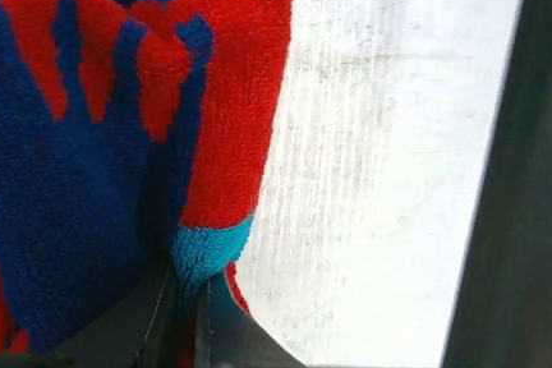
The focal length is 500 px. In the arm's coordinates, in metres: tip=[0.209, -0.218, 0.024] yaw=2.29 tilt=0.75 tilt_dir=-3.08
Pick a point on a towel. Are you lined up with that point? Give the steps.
Towel: pixel (27, 129)
Where the gripper would land, going straight down: (167, 251)
Gap right in the picture ≈ -0.044 m
Gap up in the picture ≈ 0.047 m
Picture right, in the arm's axes = (cos(yaw), sin(yaw)) = (cos(2.29), sin(2.29)) = (-0.659, 0.752)
Picture up, in the arm's axes = (-sin(yaw), cos(yaw)) = (-0.752, -0.659)
Move = gap right · picture right + gap up · picture up = -0.044 · (-0.659, 0.752) + 0.047 · (-0.752, -0.659) = (-0.006, -0.064) m
Goal = tip + move = (0.209, -0.218) + (-0.006, -0.064) = (0.203, -0.282) m
Distance to move = √((-0.006)² + (-0.064)²) = 0.064 m
Lined up (within 0.02 m)? 0.064 ≥ 0.02, so no
